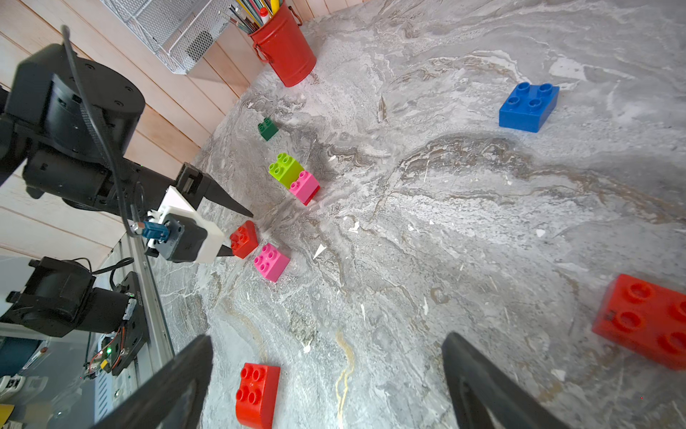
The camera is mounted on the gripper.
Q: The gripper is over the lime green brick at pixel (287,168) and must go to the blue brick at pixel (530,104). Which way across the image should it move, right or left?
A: Right
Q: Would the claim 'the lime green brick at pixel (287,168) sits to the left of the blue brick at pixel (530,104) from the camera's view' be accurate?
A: Yes
